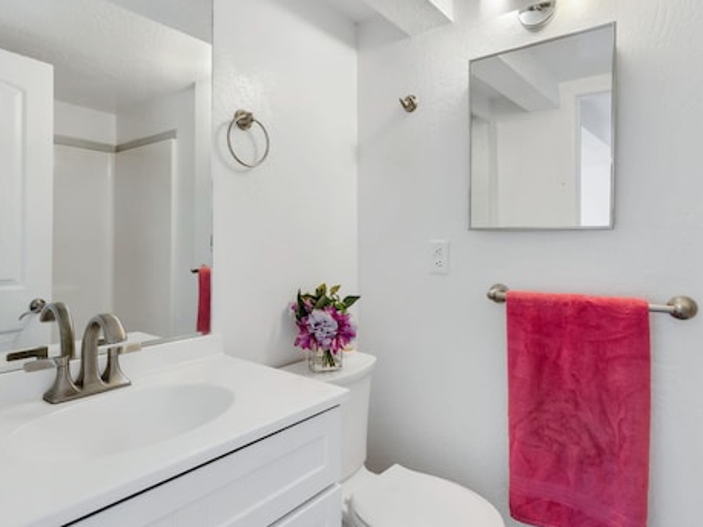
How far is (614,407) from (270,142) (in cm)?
130

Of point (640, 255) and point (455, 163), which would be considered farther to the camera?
point (455, 163)

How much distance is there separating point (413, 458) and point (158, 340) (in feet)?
3.57

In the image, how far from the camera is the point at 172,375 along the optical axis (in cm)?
114

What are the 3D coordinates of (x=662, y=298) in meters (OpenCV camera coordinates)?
(0.85, 0.09, 1.29)

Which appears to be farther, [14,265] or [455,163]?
[455,163]

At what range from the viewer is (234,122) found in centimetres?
136

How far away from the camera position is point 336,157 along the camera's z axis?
1.78 meters

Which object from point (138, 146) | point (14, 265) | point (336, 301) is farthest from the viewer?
point (336, 301)

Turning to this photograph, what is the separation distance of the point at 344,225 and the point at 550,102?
0.85m

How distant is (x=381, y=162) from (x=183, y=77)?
2.76 ft

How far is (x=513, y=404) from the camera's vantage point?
1447 millimetres

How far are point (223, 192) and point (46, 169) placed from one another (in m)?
0.48

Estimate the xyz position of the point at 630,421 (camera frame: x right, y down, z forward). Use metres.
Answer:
(0.75, 0.42, 1.28)

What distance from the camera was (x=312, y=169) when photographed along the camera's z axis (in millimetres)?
1660

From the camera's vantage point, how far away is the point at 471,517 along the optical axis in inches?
50.0

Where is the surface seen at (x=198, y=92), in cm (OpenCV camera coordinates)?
(-45, -50, 126)

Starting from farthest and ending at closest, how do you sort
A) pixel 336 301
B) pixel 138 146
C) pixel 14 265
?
pixel 336 301 > pixel 138 146 > pixel 14 265

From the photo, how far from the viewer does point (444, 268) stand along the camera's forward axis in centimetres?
166

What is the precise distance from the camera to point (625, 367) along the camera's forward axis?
1279 millimetres

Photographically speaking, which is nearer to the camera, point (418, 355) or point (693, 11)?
point (693, 11)

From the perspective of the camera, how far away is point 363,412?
1.57 meters

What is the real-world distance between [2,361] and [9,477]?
1.32 ft
